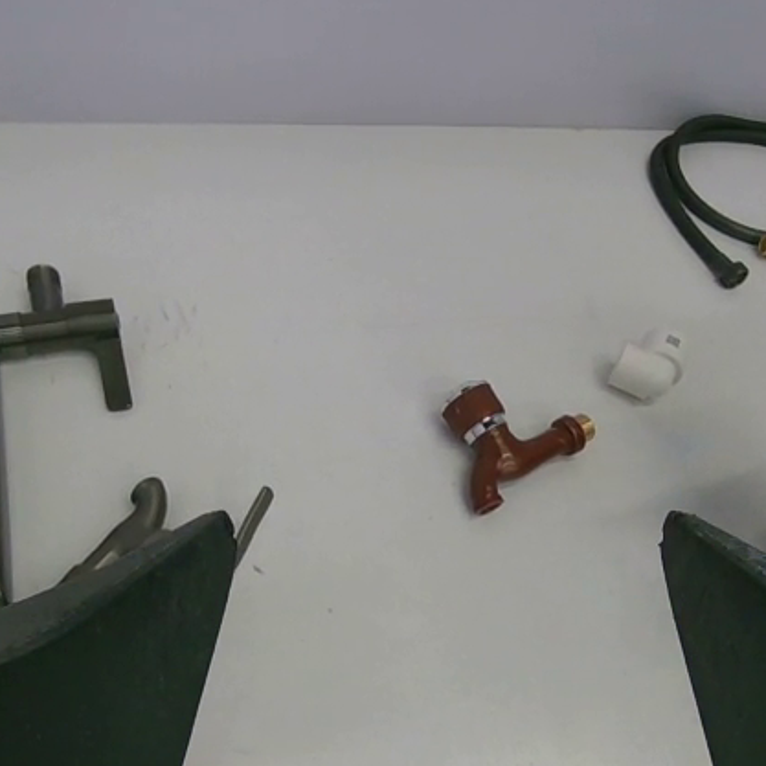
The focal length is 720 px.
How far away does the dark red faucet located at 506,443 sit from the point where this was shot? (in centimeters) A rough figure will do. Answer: Somewhere near 47 cm.
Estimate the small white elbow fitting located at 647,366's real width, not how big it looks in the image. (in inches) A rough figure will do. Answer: 2 in
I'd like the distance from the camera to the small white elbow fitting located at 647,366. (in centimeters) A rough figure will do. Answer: It's 53 cm away.
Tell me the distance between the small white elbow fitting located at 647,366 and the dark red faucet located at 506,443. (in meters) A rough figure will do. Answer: roughly 0.14 m
